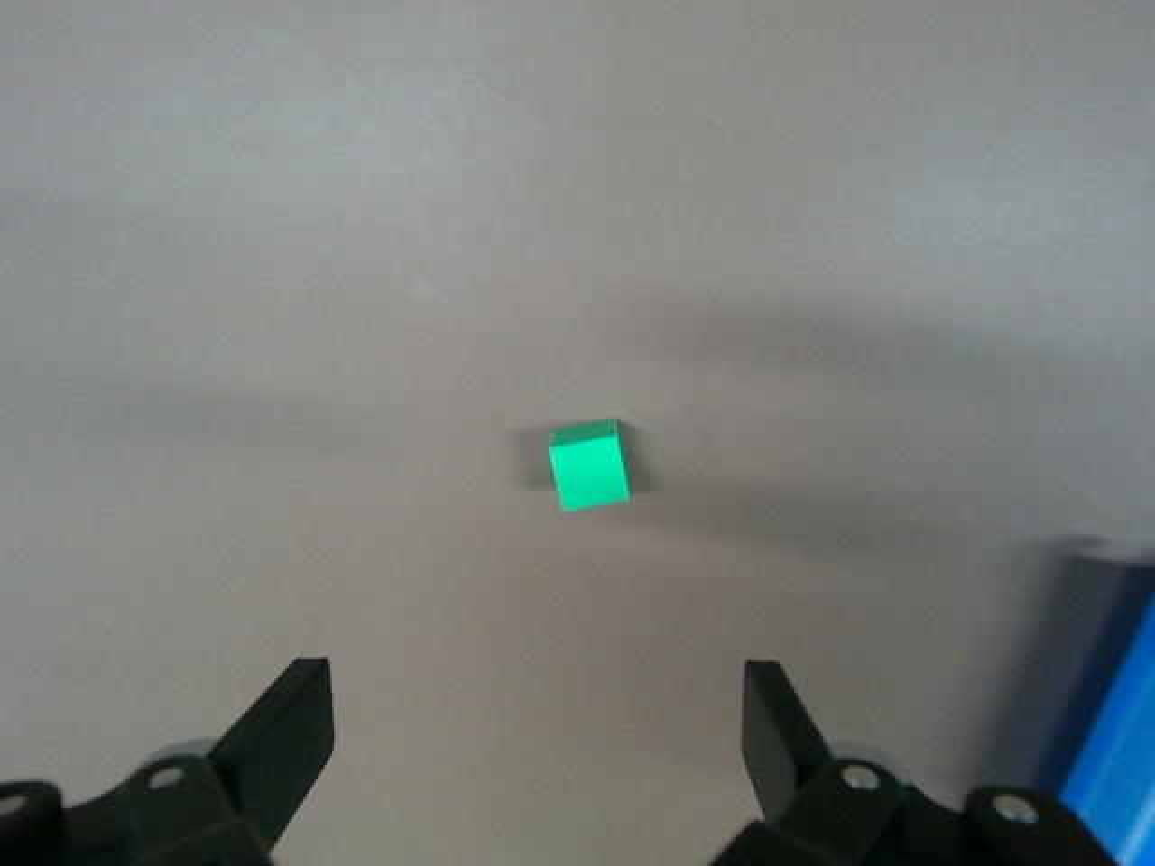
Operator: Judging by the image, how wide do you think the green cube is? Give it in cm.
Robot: 3.5
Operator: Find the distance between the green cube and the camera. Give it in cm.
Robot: 35.2
